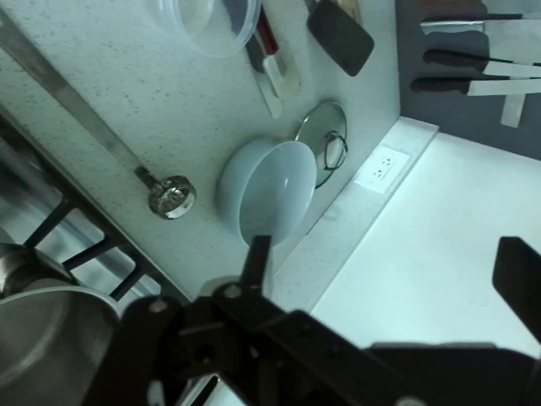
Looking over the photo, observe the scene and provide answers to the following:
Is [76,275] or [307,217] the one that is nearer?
[76,275]

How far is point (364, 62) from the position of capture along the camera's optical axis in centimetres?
65.1

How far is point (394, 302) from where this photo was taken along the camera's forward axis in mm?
753

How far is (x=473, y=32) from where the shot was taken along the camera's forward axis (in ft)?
2.363

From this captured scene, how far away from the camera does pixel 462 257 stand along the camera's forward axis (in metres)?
0.764

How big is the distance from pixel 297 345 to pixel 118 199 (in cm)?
44.5

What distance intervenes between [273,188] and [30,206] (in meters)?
0.370

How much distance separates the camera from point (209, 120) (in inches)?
21.66

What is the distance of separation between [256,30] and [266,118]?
13.2cm

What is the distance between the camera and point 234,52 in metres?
0.494

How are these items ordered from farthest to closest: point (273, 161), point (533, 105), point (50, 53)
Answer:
point (533, 105)
point (273, 161)
point (50, 53)

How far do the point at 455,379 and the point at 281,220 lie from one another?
0.619m

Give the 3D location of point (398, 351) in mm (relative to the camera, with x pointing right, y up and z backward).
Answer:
(29, -34, -93)

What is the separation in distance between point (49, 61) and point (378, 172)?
697 mm

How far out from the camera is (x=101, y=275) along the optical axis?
1.638ft

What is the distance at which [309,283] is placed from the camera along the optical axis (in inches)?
32.02

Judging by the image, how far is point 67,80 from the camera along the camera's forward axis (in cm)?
40.2

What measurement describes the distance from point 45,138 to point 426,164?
762 millimetres

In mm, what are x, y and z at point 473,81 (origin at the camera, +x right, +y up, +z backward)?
(401, 240, -789)

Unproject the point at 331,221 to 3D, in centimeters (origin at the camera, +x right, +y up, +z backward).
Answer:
(13.2, -4.0, -88.2)

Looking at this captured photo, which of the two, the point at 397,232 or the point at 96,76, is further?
the point at 397,232

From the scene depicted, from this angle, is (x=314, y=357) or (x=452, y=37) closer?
(x=314, y=357)

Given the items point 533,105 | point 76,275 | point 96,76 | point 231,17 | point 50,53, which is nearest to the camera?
point 50,53
